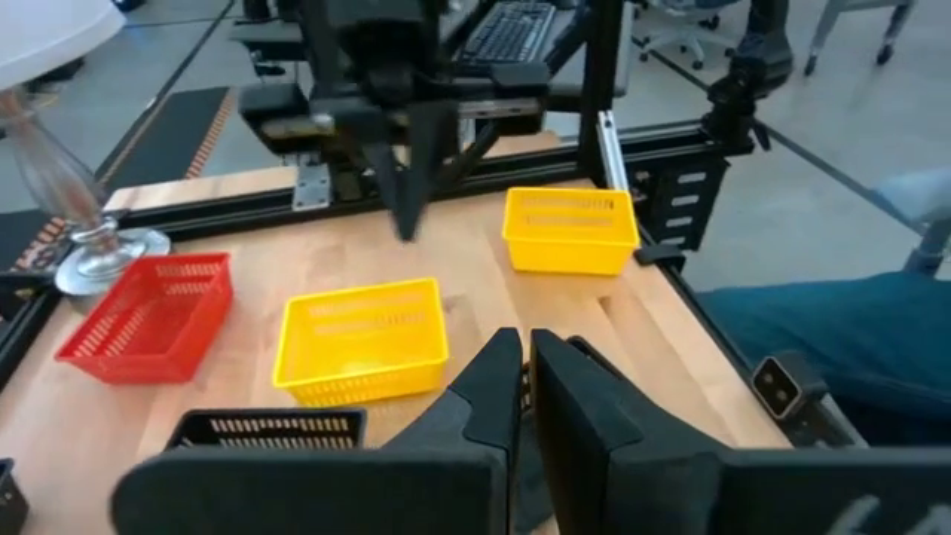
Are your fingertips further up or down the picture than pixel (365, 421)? up
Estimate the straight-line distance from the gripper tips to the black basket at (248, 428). 372 mm
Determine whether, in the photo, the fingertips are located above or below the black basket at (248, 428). above
